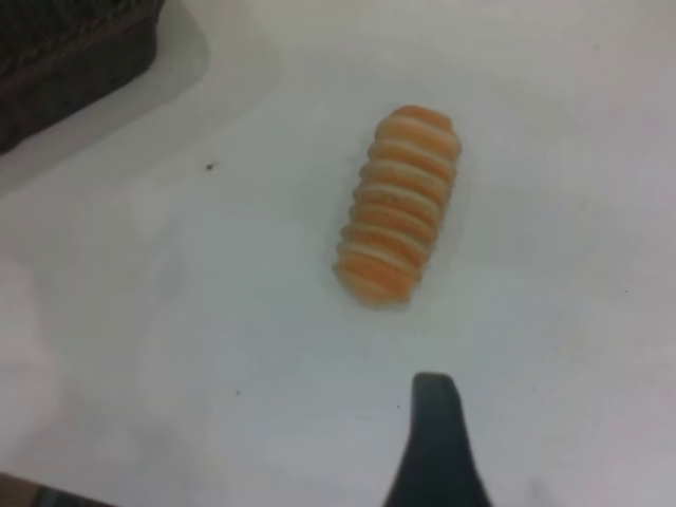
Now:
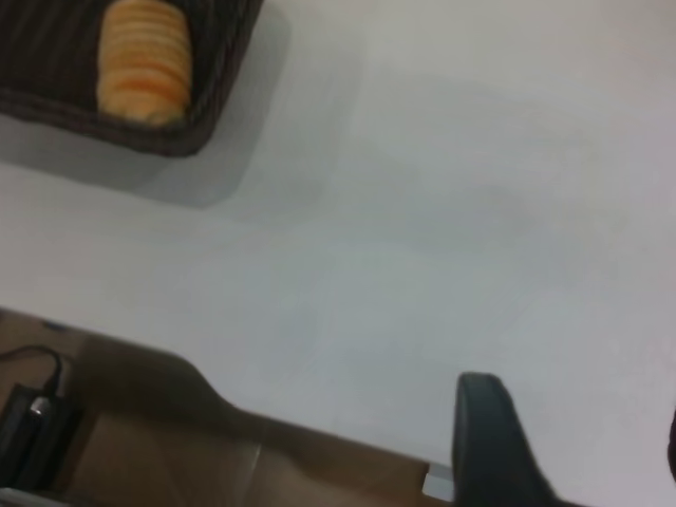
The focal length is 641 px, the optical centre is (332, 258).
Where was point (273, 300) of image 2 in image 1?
[293, 457]
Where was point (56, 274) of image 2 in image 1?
[55, 430]
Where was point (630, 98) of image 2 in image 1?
out of view
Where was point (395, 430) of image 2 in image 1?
out of view
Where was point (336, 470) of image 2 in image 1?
out of view
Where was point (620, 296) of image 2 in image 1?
out of view
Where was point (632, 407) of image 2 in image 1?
out of view
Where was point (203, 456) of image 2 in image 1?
out of view
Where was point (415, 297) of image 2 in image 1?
hidden
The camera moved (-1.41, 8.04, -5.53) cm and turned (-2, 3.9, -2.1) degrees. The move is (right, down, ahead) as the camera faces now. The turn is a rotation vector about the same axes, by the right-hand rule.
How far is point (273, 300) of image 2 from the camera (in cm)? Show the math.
In image 1: (293, 457)
Lens distortion: small
With the camera's turn undone = (293, 457) rotated by (2, -3.9, 2.1) degrees = (243, 432)
Disparity in y = 432 - 300 = 132 px
Pixels from centre = 432 - 258 = 174 px
Depth = (focal length * move down - pixels from centre * move ahead) / disparity = (641 * 8.04 - 174 * (-5.53)) / 132 = (5153.64 - (-962.22)) / 132 = 6115.86 / 132 = 46.3 cm
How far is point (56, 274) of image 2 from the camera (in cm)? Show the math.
In image 1: (55, 430)
Lens distortion: small
With the camera's turn undone = (55, 430) rotated by (2, -3.9, 2.1) degrees = (-2, 400)
Disparity in y = 400 - 274 = 126 px
Pixels from centre = 400 - 258 = 142 px
Depth = (focal length * move down - pixels from centre * move ahead) / disparity = (641 * 8.04 - 142 * (-5.53)) / 126 = (5153.64 - (-785.26)) / 126 = 5938.9 / 126 = 47.1 cm
